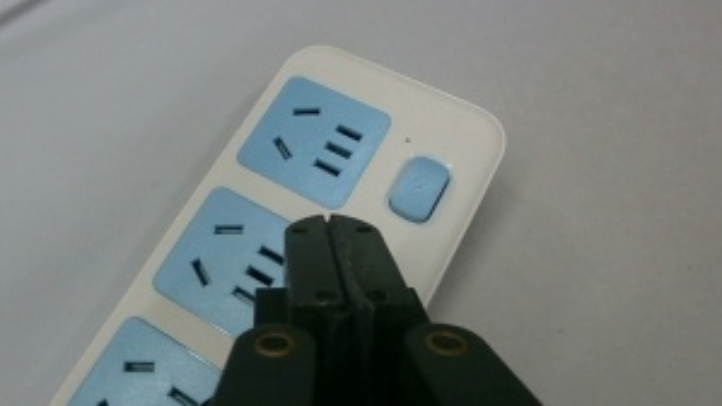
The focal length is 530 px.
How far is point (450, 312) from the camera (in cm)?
15.9
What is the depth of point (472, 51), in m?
0.192
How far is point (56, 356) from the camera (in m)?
0.166
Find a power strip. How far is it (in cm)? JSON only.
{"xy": [361, 143], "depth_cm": 15.0}
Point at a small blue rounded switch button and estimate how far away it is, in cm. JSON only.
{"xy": [421, 182], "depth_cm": 14.3}
